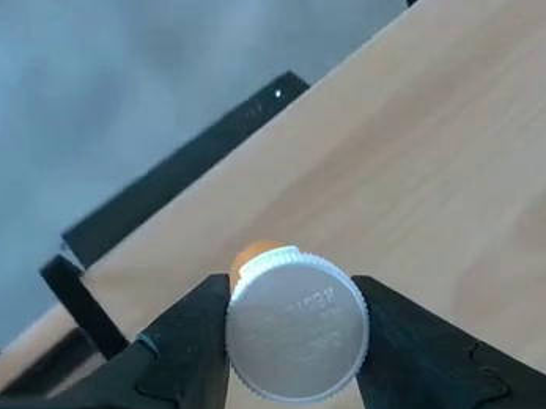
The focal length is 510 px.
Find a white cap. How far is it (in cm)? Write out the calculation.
Location: (296, 334)
Edge pixels: (279, 400), (316, 255)
Apparent size = √((316 - 279)² + (400 - 255)²) = 150 px
True size ≈ 2.7 cm
Depth = focal length · true size / apparent size = 510 · 2.7 / 150 = 9.2 cm
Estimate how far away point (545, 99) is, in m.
0.259
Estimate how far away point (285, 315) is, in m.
0.091
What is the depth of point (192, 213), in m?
0.243
